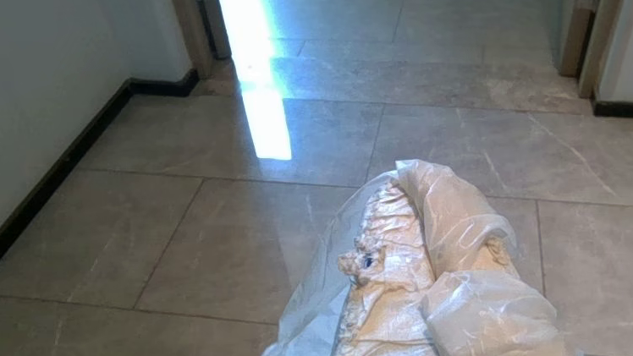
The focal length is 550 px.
What's the distance from my viewpoint to the spot at pixel column 629, row 13?
=> 1.29 m
which is nearer, the spot at pixel column 120, row 106 or the spot at pixel column 509, row 172
=> the spot at pixel column 509, row 172
How far is the spot at pixel column 162, row 248 located from the spot at pixel column 316, row 58?
=> 0.88 m
What's the camera's distance to the spot at pixel column 316, row 58?
=> 1.85 m
What's the depth of the spot at pixel column 162, row 248 in this frame?
=> 1.26 m
Report the point-to-point distance between the spot at pixel column 509, row 172 and the spot at pixel column 117, row 77.
=> 1.16 m
